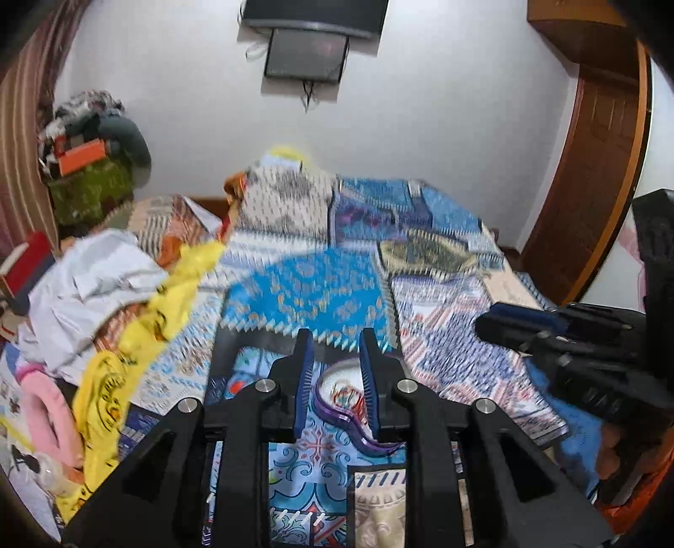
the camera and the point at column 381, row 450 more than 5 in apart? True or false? true
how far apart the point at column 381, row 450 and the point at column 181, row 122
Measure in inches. approx. 65.1 in
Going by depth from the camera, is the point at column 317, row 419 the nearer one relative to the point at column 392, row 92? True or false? true
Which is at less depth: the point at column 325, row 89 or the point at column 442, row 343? the point at column 442, row 343
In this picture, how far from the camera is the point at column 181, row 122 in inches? approx. 43.3 in
